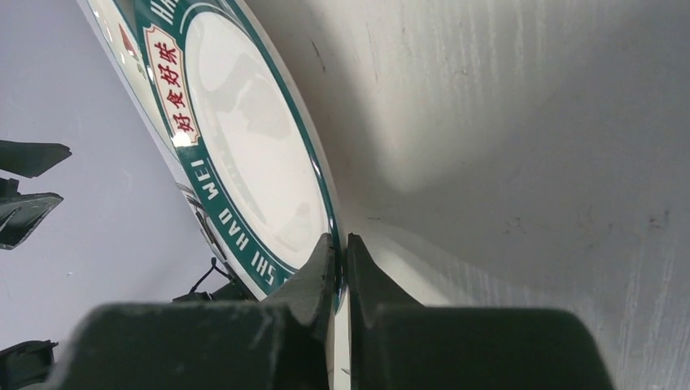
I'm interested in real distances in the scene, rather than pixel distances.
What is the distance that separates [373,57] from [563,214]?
0.212 feet

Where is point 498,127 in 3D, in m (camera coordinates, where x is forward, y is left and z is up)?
(0.080, -0.035, 0.016)

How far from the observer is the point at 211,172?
258 mm

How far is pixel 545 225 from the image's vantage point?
83mm

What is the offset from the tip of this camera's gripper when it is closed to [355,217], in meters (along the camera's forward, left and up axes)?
(0.014, -0.006, 0.009)

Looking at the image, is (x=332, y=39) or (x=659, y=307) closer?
(x=659, y=307)

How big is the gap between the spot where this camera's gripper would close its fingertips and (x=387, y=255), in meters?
0.023

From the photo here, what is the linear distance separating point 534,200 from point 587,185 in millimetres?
13

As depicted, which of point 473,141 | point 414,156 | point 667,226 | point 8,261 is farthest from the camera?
point 8,261

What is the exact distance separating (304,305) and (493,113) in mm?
60

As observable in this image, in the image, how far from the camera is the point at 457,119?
0.088m

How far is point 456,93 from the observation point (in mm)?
85

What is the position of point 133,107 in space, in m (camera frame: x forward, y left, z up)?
(0.831, 0.505, 0.216)

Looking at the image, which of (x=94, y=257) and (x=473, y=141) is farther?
(x=94, y=257)

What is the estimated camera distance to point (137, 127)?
845mm

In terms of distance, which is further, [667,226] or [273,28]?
[273,28]

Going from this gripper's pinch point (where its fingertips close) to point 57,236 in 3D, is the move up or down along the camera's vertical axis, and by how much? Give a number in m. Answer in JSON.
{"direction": "down", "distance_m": 0.071}

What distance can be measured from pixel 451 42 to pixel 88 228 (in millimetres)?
1010

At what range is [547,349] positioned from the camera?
0.032 m

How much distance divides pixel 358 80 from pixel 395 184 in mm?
37

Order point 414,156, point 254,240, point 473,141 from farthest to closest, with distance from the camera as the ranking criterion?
point 254,240 → point 414,156 → point 473,141

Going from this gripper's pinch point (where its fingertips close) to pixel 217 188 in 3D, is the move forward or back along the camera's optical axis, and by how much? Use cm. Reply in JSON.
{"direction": "forward", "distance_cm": 11.0}

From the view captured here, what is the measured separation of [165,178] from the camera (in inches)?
35.97

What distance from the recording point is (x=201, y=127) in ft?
0.801

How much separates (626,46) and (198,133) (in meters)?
0.246

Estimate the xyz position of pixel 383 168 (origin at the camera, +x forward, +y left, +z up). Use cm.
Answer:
(12.5, -1.4, 1.1)

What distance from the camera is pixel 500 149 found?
3.26 inches
